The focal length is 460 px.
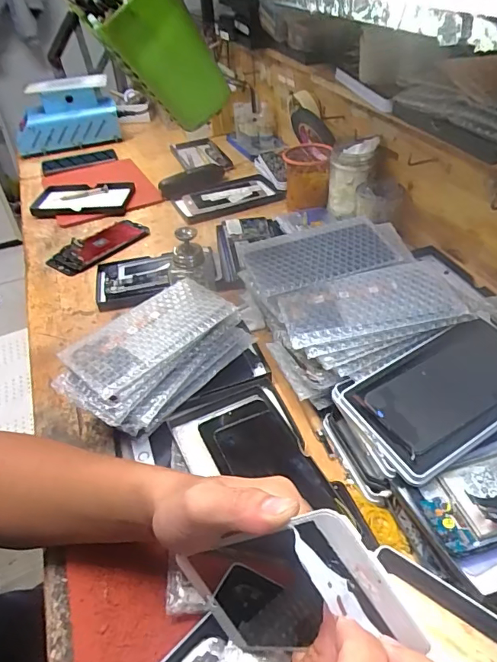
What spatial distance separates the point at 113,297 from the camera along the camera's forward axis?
2.089ft

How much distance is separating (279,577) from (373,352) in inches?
8.60

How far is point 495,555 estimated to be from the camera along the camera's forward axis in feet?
1.097

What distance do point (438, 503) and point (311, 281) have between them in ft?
0.814

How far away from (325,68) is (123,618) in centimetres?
78.3

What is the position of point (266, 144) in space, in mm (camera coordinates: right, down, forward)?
(41, -431, 1068)

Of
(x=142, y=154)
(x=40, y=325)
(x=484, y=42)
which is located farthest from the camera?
(x=142, y=154)

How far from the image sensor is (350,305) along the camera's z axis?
46.9cm

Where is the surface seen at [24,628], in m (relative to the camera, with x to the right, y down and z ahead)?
(-0.245, 0.326, 0.504)

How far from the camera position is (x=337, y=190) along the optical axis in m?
0.759

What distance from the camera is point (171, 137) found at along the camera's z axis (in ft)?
3.732

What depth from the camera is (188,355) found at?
47.8cm

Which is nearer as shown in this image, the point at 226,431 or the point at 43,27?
the point at 226,431

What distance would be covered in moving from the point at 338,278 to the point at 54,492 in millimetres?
340

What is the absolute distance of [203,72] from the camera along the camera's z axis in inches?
16.92

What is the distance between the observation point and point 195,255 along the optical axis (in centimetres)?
56.4

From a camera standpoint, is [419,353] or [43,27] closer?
[419,353]

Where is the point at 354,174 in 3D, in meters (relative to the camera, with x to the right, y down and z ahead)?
(0.168, -0.247, 0.732)

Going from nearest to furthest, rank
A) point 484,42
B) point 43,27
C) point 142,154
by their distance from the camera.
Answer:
point 484,42, point 142,154, point 43,27

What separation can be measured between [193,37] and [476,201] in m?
0.398

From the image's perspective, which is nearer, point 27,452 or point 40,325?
point 27,452

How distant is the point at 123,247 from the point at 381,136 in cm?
44.4

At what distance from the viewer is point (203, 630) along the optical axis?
0.331 metres
